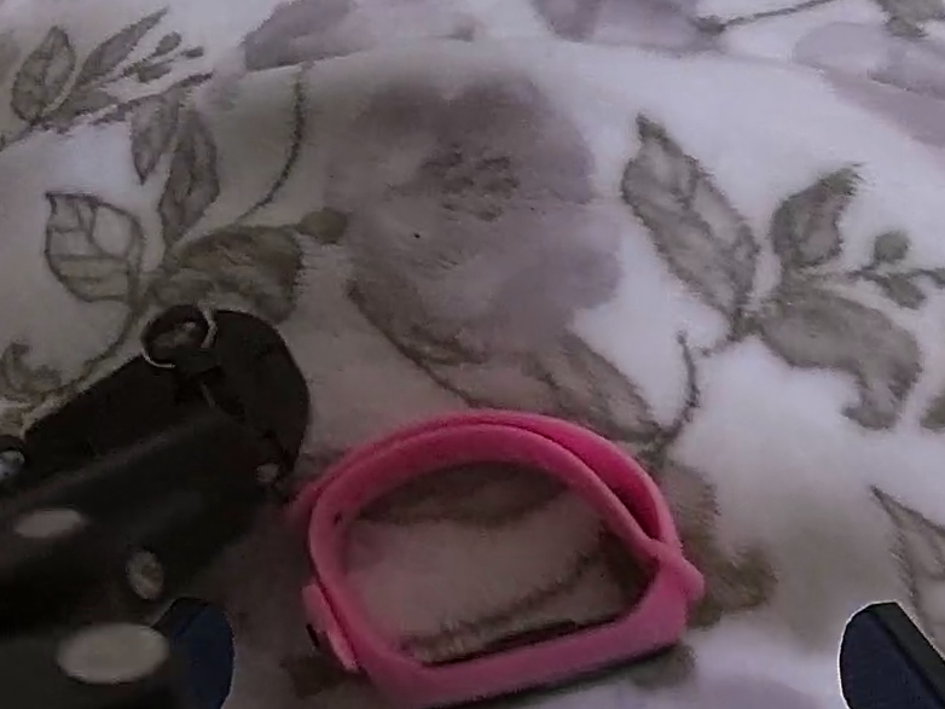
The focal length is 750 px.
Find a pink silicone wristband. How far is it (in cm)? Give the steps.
Location: (574, 454)
Edge pixels: (304, 599), (669, 507)
Size in pixels = √((669 - 304)² + (599 - 507)²) = 376 px
Actual size ≈ 6.0 cm
Depth = focal length · actual size / size in pixels = 750 · 6.0 / 376 = 12.0 cm
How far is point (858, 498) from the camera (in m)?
0.13
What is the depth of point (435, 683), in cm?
10.2
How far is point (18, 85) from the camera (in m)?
0.19
